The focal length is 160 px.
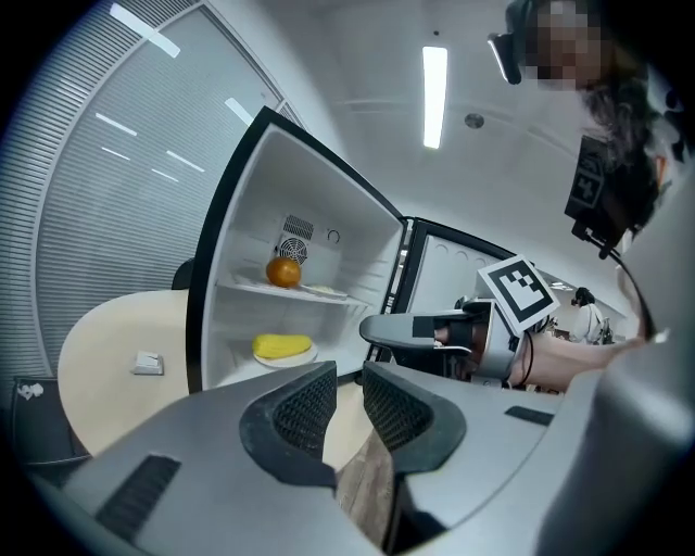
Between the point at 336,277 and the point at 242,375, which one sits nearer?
the point at 242,375

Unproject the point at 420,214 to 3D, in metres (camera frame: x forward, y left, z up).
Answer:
(2.487, -1.189, 1.062)

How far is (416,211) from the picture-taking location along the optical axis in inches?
98.83

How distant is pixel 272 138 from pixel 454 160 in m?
3.17

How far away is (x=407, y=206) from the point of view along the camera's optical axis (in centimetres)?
256.1

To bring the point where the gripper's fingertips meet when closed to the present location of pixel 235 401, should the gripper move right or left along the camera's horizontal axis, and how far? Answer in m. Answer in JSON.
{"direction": "left", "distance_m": 0.057}

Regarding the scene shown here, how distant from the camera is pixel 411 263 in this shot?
39.3cm

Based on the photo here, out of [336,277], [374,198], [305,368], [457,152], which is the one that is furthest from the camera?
[457,152]

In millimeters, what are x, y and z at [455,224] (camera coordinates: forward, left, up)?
(2270, -1693, 863)

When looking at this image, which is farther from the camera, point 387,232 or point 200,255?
point 387,232

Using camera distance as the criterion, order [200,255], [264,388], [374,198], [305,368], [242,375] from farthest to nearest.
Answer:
[374,198] → [242,375] → [200,255] → [305,368] → [264,388]

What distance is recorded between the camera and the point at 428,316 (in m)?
0.13

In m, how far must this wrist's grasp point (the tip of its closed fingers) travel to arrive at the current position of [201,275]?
0.20

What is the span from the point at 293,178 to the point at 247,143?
0.14 meters

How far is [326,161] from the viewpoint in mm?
237

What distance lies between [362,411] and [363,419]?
0.03 meters

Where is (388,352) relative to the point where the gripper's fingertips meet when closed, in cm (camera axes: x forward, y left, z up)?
(27.7, -9.1, -13.4)

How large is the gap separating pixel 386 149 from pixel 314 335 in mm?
3156

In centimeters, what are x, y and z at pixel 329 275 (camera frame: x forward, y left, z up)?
(53.8, 6.4, 1.0)

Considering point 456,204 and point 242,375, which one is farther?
point 456,204

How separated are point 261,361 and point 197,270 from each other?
8.87 inches

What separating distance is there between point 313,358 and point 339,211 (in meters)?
0.38

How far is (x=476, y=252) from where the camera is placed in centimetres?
37.3

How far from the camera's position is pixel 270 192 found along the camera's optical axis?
362 millimetres

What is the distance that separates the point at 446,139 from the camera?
70.02 inches

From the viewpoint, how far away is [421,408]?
5.6 cm

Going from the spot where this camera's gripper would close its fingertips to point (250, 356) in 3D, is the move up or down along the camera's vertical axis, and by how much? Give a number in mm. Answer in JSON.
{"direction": "down", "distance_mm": 115}
